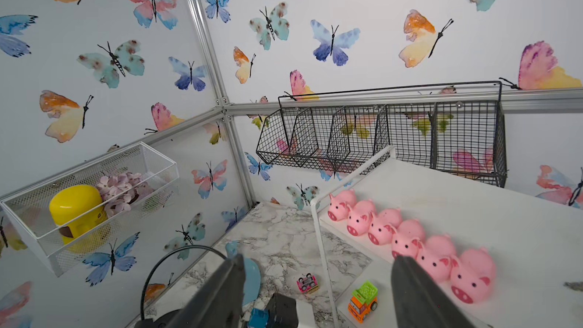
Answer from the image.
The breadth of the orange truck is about 0.05 metres.
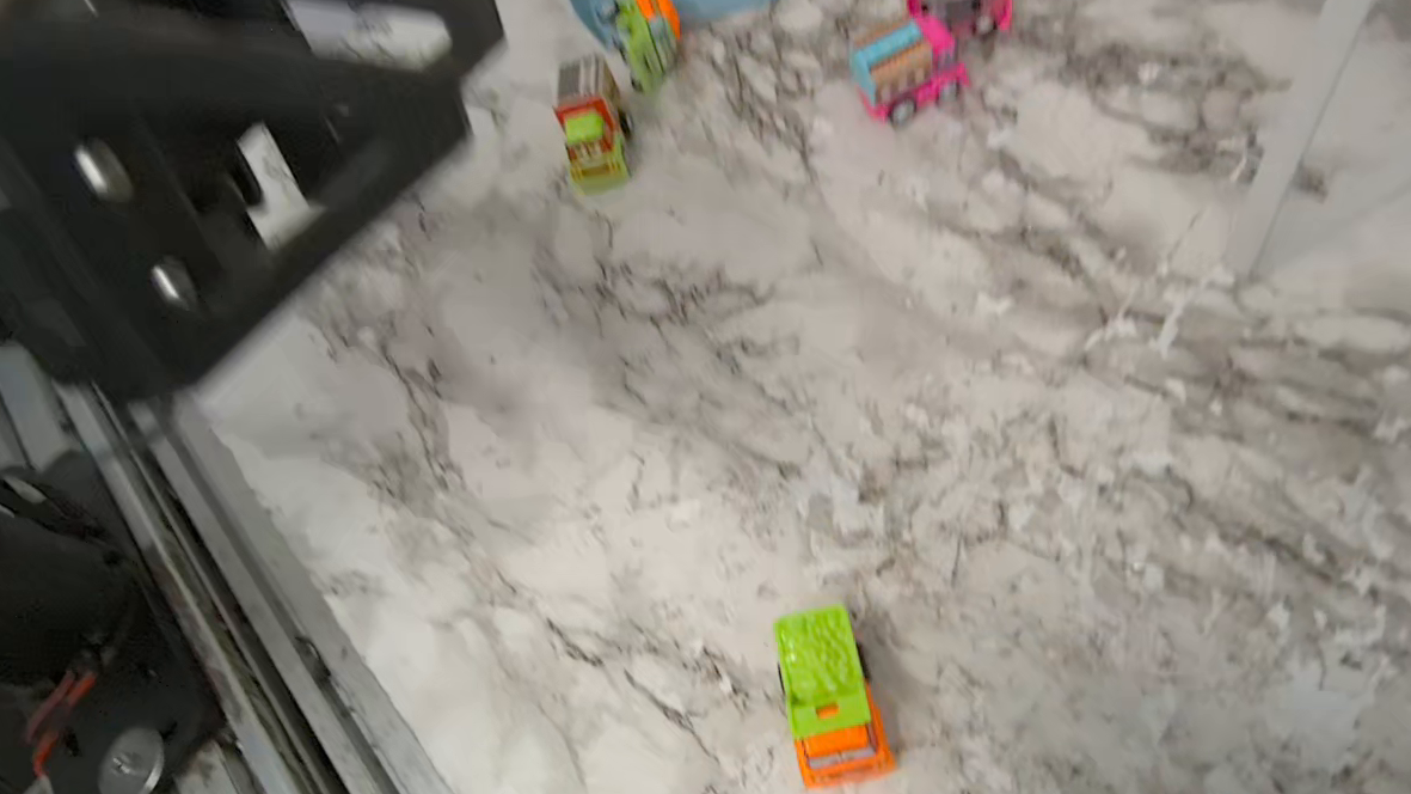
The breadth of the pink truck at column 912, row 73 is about 0.05 metres.
